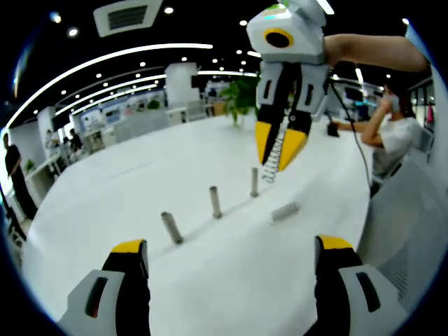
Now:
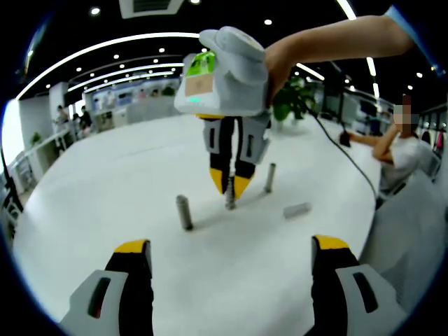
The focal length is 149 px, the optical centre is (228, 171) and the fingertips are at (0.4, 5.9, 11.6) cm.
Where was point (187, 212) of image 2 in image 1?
[174, 226]
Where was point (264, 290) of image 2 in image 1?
[258, 295]
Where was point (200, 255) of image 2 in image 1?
[192, 265]
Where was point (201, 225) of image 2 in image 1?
[189, 237]
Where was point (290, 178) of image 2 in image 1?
[276, 179]
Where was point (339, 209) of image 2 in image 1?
[331, 204]
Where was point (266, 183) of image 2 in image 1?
[251, 188]
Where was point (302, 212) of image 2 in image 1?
[291, 213]
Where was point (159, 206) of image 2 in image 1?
[149, 223]
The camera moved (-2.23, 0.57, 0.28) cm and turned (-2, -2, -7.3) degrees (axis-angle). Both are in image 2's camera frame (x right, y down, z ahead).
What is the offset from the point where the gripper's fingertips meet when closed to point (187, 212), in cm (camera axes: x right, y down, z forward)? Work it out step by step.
Match in image 1: (174, 226)
Lens distortion: too large to triangulate
Depth ≈ 18.1 cm
Right of the camera ≈ -5.3 cm
Down from the camera ≈ 5.2 cm
From the fingertips = (right, down, depth) − fingertips = (-5.3, 5.2, 18.1) − (0.4, 5.9, 11.6) = (-5.7, -0.7, 6.5) cm
Between the fingers? no
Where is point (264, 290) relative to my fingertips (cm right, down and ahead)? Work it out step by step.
Match in image 1: (258, 295)
Lens distortion: too large to triangulate
Depth ≈ 12.2 cm
Right of the camera ≈ 4.0 cm
Down from the camera ≈ 13.2 cm
From the fingertips = (right, down, depth) − fingertips = (4.0, 13.2, 12.2) − (0.4, 5.9, 11.6) = (3.6, 7.3, 0.6) cm
Between the fingers? no
